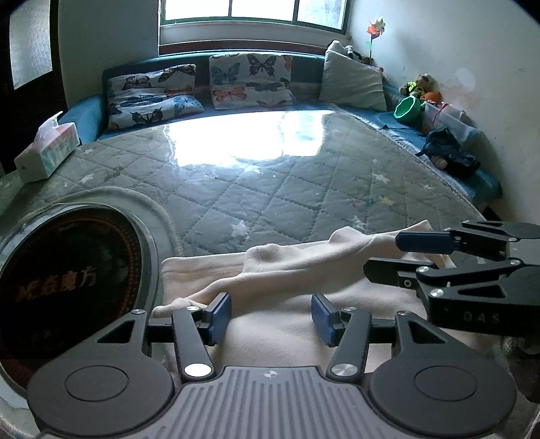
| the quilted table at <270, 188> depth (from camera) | 30 cm |
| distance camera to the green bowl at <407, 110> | 162 cm |
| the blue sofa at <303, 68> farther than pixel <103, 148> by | 128 cm |
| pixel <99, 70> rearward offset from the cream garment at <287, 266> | 97 cm |
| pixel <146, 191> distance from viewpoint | 28 cm |
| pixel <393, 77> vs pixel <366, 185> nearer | pixel <366, 185> |
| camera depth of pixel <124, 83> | 119 cm |
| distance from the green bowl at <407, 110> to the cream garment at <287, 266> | 209 cm |
